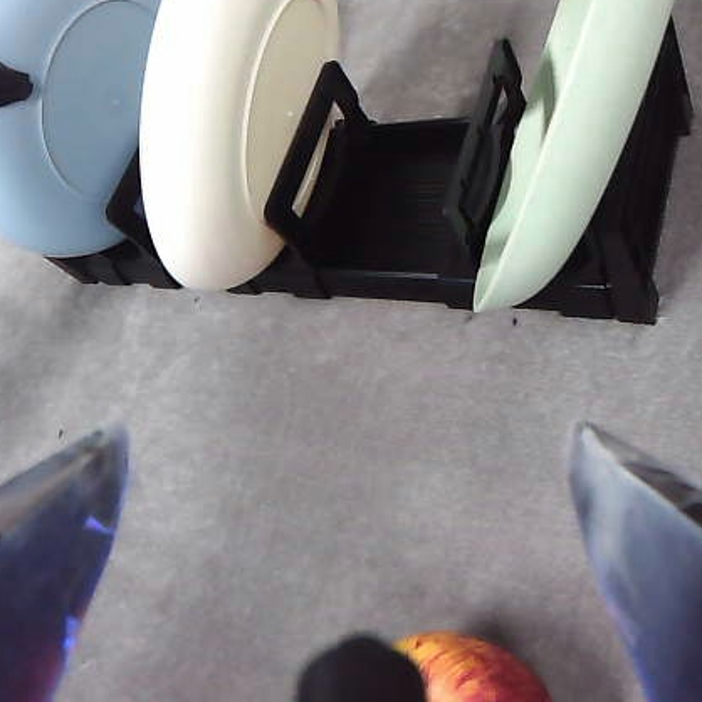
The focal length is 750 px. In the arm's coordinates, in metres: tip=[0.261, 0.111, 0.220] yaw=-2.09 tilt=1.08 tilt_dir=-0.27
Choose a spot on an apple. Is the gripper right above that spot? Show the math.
Apple: pixel (472, 670)
Going straight down, the gripper lands at: (586, 676)
Error right in the picture ≈ -0.026 m
Error up in the picture ≈ -0.007 m
Picture right, in the arm's axes = (cos(yaw), sin(yaw)) = (cos(-2.09), sin(-2.09)) = (-0.496, -0.868)
Picture up, in the arm's axes = (-sin(yaw), cos(yaw)) = (0.868, -0.496)
Move = error right × picture right + error up × picture up = -0.026 × (-0.496, -0.868) + (-0.007) × (0.868, -0.496) = (0.007, 0.026) m
New position = tip + move = (0.261, 0.111) + (0.007, 0.026) = (0.268, 0.137) m
Distance to move = √(0.007² + 0.026²) = 0.027 m
Lined up (within 0.02 m)? 0.027 ≥ 0.02, so no
